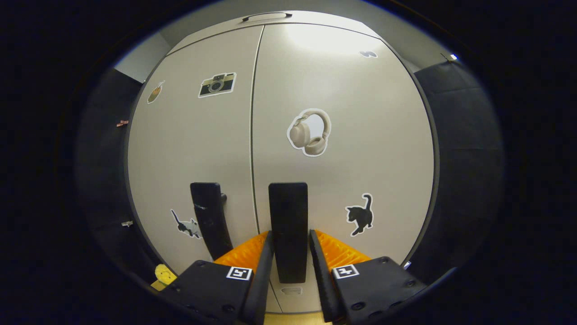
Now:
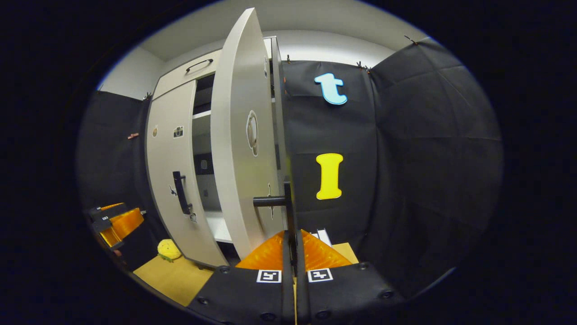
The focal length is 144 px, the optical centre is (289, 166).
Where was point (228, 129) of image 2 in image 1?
moved
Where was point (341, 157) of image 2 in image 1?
hidden
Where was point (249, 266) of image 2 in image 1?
on the gripper
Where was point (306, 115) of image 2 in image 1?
hidden
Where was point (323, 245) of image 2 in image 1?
on the gripper
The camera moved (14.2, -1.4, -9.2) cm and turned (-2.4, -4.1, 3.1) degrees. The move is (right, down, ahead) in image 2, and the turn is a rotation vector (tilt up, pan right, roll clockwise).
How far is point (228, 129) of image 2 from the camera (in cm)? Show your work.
Same point in image 1: it moved, so can't triangulate
Depth ≈ 10.0 cm
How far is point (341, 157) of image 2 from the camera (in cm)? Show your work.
Same point in image 1: hidden, so can't triangulate
Depth ≈ 83.3 cm
